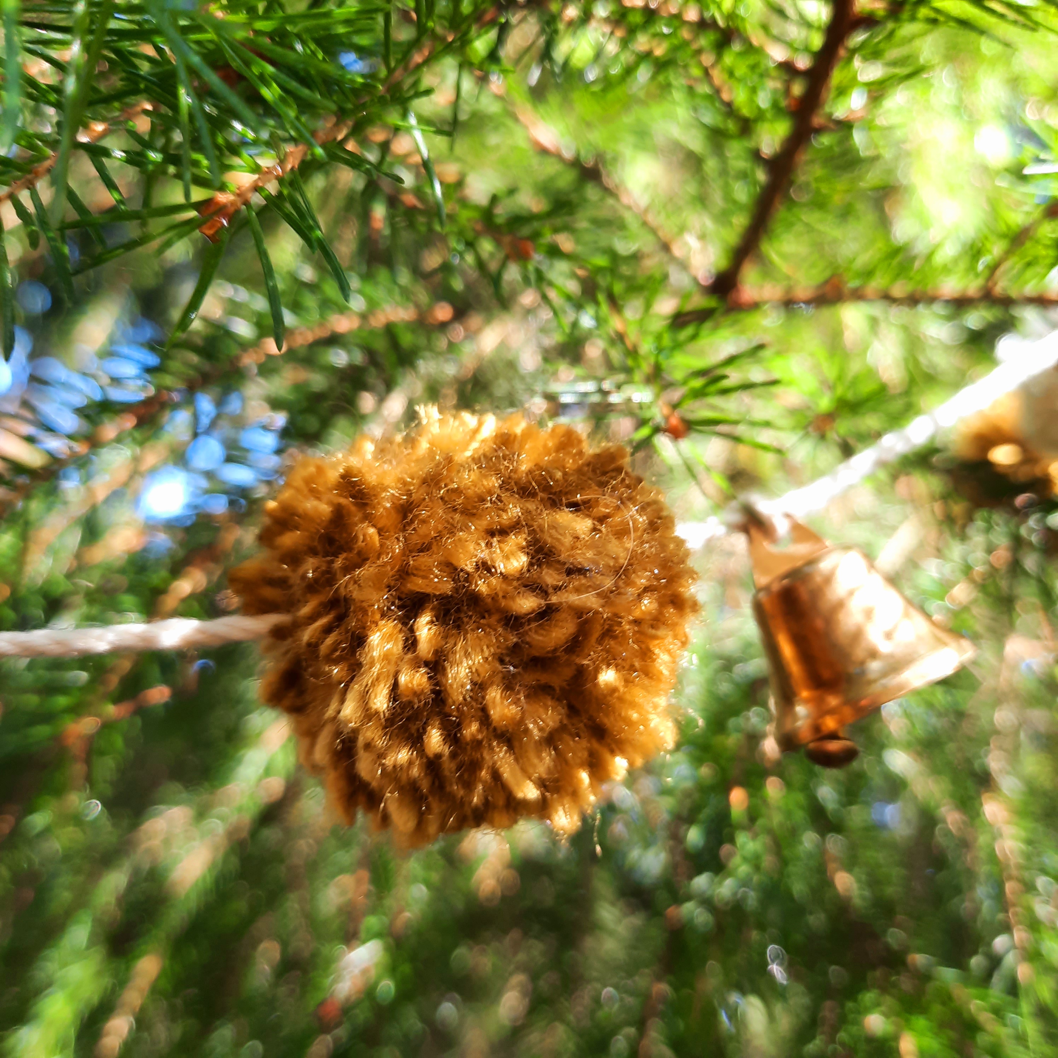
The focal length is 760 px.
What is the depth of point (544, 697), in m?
0.062
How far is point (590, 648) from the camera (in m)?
0.062
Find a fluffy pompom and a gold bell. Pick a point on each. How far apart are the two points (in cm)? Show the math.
Fluffy pompom: pixel (472, 622), depth: about 6.1 cm
Gold bell: pixel (837, 639), depth: about 7.6 cm
Offset in the image plane: about 3.6 cm
Depth offset = 7.6 - 6.1 = 1.5 cm
Total distance = sqrt(offset in the image plane^2 + depth offset^2) = sqrt(3.6^2 + 1.5^2) = 3.9 cm
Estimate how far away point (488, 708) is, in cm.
6.0
